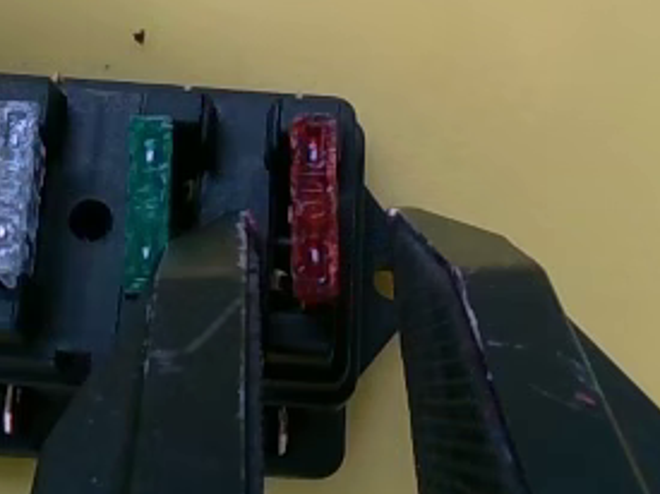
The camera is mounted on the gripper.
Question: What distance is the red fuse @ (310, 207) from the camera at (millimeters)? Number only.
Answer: 107

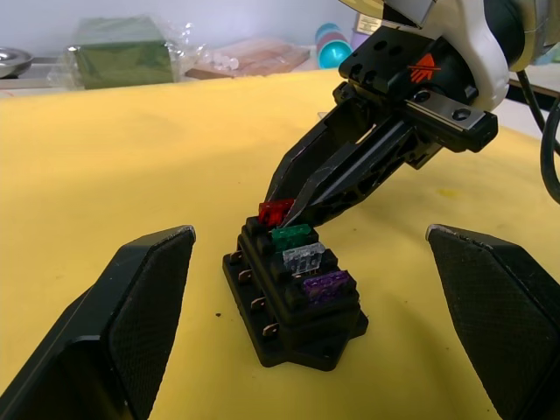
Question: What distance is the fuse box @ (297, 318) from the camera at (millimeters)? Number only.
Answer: 133

